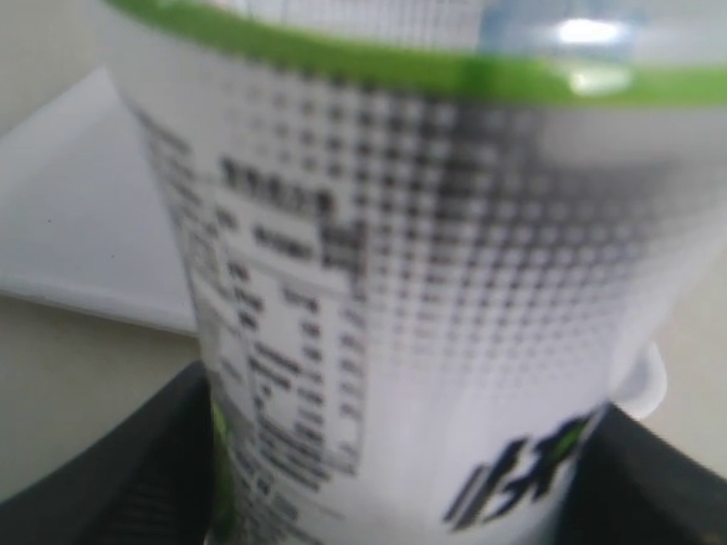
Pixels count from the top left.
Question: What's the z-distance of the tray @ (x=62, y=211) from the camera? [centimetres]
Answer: approx. 24.3 cm

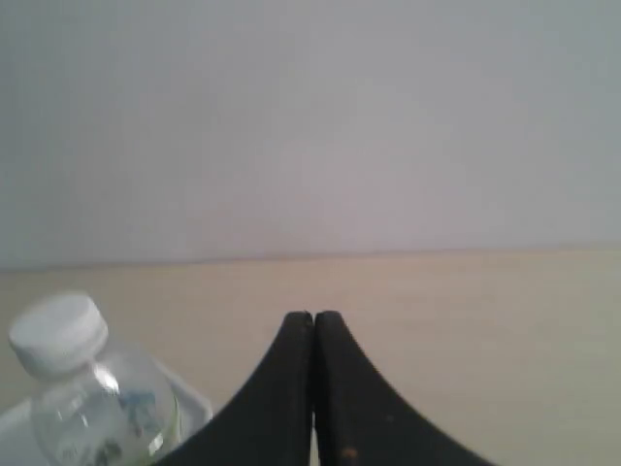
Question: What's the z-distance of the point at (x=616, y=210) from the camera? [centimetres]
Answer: approx. 55.8 cm

